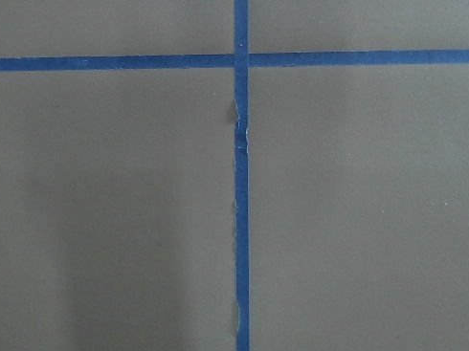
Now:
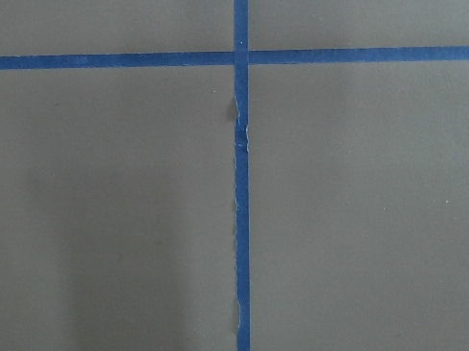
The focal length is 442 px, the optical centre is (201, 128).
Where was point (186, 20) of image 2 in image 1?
[186, 23]
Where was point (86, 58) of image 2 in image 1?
[86, 60]
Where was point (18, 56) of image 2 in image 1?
[19, 58]
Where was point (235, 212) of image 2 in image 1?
[235, 214]
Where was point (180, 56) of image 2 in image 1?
[180, 59]
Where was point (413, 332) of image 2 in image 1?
[412, 334]
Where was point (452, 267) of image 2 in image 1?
[450, 269]
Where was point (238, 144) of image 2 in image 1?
[238, 147]
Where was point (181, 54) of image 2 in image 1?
[181, 56]
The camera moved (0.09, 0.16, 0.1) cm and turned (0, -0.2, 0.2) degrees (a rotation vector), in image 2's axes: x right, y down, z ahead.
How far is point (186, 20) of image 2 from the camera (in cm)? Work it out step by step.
Match in image 1: (186, 23)
Lens distortion: small
Corrected for the turn = (186, 23) rotated by (0, 0.2, -0.2) degrees = (187, 23)
Parallax in y = 23 - 20 = 3 px, too small to triangulate
Depth by eye ~ 33.4 cm
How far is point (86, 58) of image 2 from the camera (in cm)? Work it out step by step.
Match in image 1: (86, 60)
Lens distortion: small
Corrected for the turn = (86, 60) rotated by (0, 0.2, -0.2) degrees = (87, 60)
Parallax in y = 60 - 58 = 2 px, too small to triangulate
Depth by eye ~ 33.8 cm
